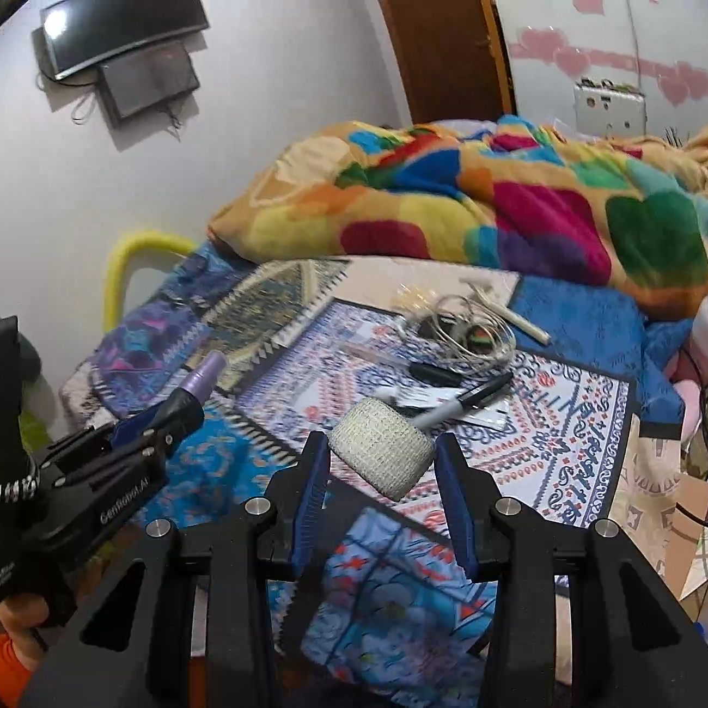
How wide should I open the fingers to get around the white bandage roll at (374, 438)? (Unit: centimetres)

Roughly 3.4 cm.

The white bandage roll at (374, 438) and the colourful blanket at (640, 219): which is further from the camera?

The colourful blanket.

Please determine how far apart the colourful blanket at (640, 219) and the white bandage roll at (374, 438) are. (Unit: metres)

Roughly 0.419 m.

